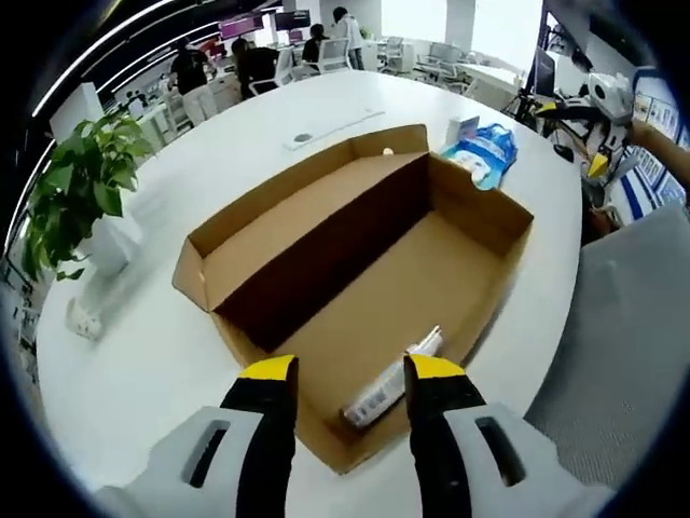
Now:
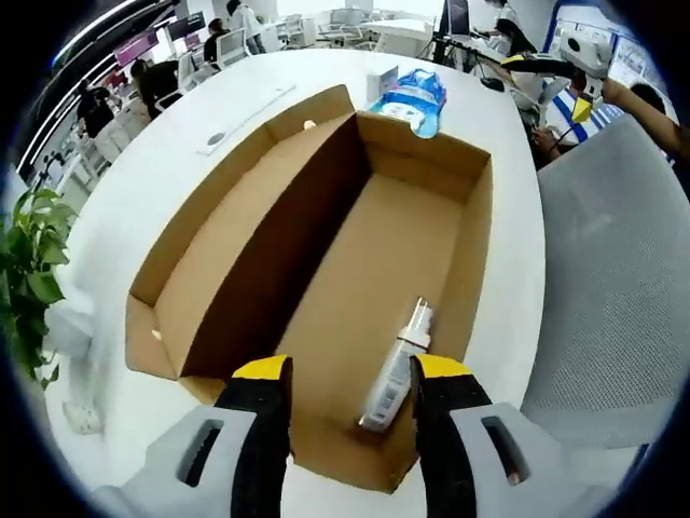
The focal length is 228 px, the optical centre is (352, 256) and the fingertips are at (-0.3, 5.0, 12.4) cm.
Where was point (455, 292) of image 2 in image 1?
[468, 329]
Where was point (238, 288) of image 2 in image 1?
[280, 273]
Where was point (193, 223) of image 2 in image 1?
[262, 205]
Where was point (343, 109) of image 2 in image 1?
[419, 147]
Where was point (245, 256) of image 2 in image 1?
[295, 248]
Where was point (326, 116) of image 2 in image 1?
[403, 148]
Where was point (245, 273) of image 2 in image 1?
[290, 262]
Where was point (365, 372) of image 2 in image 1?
[366, 373]
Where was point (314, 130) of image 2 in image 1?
[390, 157]
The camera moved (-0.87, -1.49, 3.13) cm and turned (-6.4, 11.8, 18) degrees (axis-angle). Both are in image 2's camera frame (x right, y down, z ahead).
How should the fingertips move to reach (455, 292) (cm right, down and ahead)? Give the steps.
Same point in image 1: (468, 329)
Lens distortion: too large to triangulate
Estimated depth ≈ 17.4 cm
Right of the camera ≈ 8.5 cm
Down from the camera ≈ 3.0 cm
From the fingertips = (right, down, depth) - fingertips = (8.5, 3.0, 17.4) - (-0.3, 5.0, 12.4) = (8.8, -2.0, 5.0) cm
Is that point where the fingertips would close? no
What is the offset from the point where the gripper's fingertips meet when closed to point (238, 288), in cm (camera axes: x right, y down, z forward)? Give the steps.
Same point in image 1: (280, 273)
Lens distortion: too large to triangulate
Estimated depth ≈ 14.3 cm
Right of the camera ≈ -7.9 cm
Down from the camera ≈ 2.2 cm
From the fingertips = (right, down, depth) - fingertips = (-7.9, 2.2, 14.3) - (-0.3, 5.0, 12.4) = (-7.6, -2.8, 1.9) cm
Is that point where the fingertips would close? no
